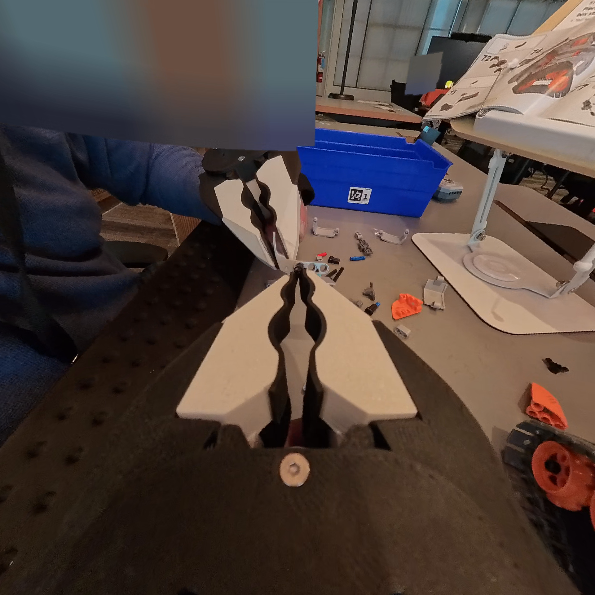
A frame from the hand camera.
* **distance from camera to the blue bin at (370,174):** 44.2 cm.
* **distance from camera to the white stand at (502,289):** 33.2 cm.
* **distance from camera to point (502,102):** 28.1 cm.
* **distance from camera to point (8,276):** 18.6 cm.
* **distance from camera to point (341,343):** 8.5 cm.
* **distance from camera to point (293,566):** 3.8 cm.
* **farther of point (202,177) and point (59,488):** Point (202,177).
